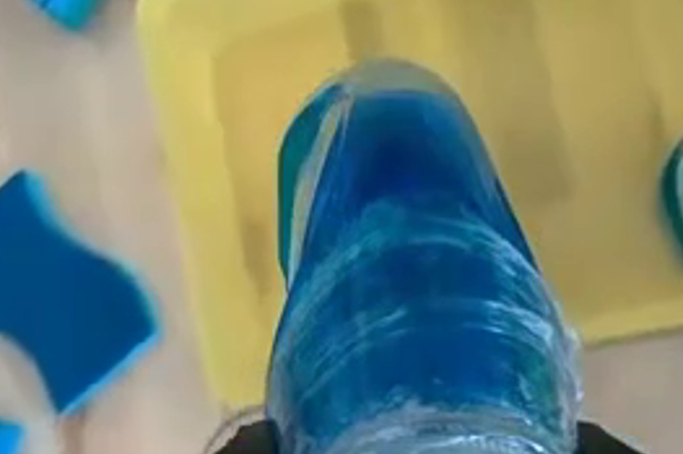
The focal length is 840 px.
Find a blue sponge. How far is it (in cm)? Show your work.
Position in the image: (32, 284)
Edges: (1, 334), (89, 250)
Size in pixels = √((89 - 1)² + (334 - 250)²) = 122 px
Actual size ≈ 6.0 cm
Distance = focal length × actual size / size in pixels = 840 × 6.0 / 122 = 41.3 cm
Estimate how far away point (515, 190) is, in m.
0.38
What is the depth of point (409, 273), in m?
0.11
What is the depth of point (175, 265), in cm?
40.9
